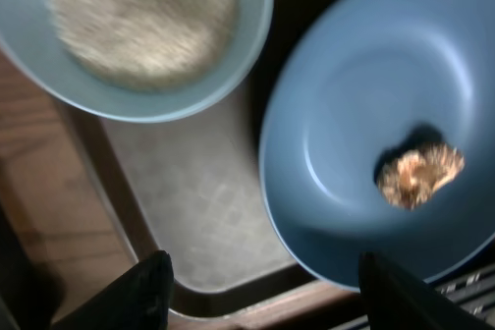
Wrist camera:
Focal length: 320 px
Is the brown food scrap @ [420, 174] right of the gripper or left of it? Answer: right
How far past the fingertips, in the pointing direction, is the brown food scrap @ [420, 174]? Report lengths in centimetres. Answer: approximately 13.0 cm
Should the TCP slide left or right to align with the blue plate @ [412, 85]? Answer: right
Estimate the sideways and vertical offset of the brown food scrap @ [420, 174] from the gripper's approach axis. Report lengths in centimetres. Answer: 11.2 cm right and 4.3 cm down
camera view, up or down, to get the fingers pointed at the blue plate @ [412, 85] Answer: up
